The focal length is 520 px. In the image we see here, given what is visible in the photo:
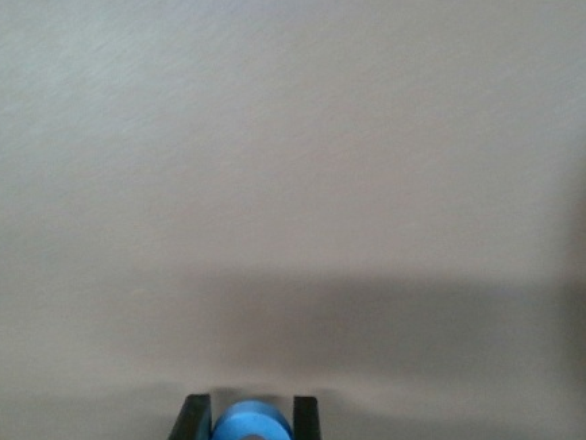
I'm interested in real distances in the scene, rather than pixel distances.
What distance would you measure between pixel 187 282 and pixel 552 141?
0.417 ft

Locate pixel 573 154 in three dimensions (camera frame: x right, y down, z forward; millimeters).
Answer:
(91, -21, 170)

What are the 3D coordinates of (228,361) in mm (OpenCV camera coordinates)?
(-21, 47, 171)

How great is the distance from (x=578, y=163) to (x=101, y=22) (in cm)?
15.9

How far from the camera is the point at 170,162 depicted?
0.17 m

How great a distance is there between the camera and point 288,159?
16.8cm

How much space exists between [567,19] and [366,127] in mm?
73

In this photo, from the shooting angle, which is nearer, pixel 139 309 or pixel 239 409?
pixel 239 409

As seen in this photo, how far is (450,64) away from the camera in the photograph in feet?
0.55

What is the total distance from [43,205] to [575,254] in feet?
0.57

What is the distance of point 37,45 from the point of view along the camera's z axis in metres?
0.16

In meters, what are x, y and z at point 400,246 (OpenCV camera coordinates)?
(0.035, 0.009, 0.171)

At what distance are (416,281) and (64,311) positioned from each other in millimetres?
116

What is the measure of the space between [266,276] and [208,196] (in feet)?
0.10

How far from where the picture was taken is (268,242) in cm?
17.0

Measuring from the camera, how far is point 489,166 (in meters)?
0.17

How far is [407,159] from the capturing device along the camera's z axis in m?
0.17

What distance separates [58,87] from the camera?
165mm

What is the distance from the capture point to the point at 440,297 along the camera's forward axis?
0.17m

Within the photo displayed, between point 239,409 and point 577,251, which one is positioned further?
point 577,251

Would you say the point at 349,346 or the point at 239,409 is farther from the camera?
the point at 349,346
